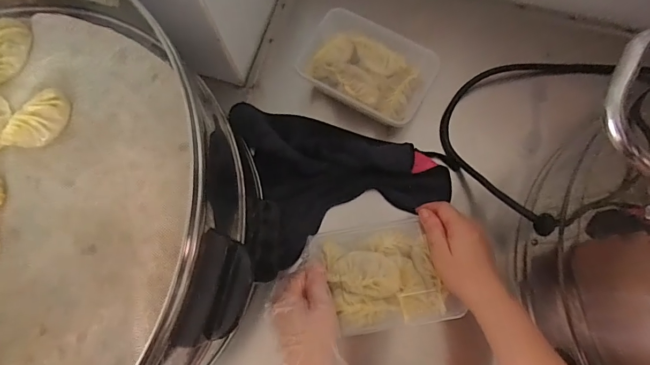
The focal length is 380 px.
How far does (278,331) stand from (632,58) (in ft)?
1.241

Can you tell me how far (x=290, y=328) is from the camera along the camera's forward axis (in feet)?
1.237

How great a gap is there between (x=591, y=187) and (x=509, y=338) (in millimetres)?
163

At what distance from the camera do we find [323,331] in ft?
1.224

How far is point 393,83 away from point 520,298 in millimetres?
311

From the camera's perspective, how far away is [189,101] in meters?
0.296

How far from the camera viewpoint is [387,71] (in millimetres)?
494

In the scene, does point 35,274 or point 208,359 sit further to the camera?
point 208,359

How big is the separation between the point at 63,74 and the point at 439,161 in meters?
0.471

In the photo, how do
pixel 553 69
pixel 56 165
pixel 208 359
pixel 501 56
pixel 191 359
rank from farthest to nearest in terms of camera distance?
pixel 501 56 > pixel 553 69 > pixel 208 359 > pixel 56 165 > pixel 191 359

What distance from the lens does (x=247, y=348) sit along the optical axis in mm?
668

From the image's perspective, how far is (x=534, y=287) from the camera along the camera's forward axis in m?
0.439

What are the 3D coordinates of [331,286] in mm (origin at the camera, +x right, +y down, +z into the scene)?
(7, 117, 431)

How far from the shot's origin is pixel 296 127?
1.727ft

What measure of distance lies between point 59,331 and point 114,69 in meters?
0.276

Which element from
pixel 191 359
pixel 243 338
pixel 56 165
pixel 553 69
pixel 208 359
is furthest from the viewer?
pixel 243 338

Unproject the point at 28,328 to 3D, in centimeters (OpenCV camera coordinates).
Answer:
(-28.9, 14.3, 37.3)

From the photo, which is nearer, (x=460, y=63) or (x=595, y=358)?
(x=595, y=358)

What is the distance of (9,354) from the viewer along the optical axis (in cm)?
37.2

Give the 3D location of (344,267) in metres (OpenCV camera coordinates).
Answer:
(0.022, 0.096, 0.429)

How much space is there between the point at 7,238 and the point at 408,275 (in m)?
0.422

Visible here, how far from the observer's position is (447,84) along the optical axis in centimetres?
60.2
